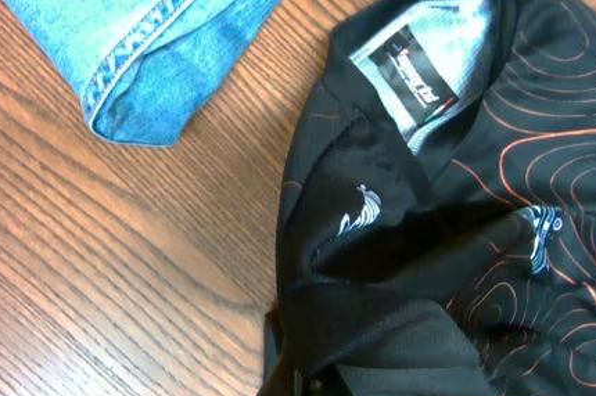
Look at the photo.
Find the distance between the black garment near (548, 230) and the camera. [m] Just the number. 0.257
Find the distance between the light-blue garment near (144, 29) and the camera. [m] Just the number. 0.212
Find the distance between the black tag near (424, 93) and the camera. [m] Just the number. 0.258
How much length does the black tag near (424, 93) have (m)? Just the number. 0.051
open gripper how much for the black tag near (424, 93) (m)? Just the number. 0.027
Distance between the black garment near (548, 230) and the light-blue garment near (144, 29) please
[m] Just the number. 0.240
